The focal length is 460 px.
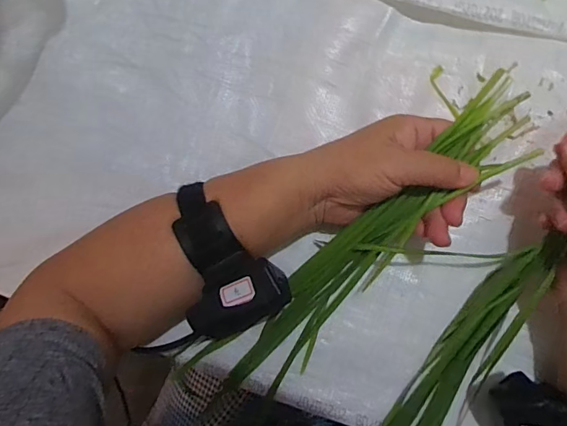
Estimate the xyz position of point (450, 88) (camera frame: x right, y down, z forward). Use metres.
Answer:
(0.134, -0.100, 0.369)

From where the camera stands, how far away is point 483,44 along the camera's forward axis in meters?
0.36

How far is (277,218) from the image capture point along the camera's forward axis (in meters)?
0.32

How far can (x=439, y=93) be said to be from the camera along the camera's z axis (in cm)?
37.0

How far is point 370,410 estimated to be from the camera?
34.8 centimetres

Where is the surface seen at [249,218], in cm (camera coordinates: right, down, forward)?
(-2.4, 0.4, 31.6)

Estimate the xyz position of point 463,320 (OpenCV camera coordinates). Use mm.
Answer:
(132, 79, 335)

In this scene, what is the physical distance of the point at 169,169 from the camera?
1.240 ft

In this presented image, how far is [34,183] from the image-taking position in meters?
0.39

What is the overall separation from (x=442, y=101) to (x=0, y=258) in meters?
0.39

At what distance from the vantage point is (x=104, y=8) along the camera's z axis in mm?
394

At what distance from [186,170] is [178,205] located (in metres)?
0.06

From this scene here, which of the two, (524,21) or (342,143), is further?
(524,21)

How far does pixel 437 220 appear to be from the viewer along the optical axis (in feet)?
1.01

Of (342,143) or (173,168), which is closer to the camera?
(342,143)

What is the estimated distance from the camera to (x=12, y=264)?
389 millimetres

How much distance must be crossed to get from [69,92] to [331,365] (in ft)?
1.02

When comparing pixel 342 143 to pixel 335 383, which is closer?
pixel 342 143

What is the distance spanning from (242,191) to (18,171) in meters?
0.21

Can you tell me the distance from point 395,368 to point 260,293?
12.5 cm

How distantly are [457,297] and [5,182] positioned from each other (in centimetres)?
38.1
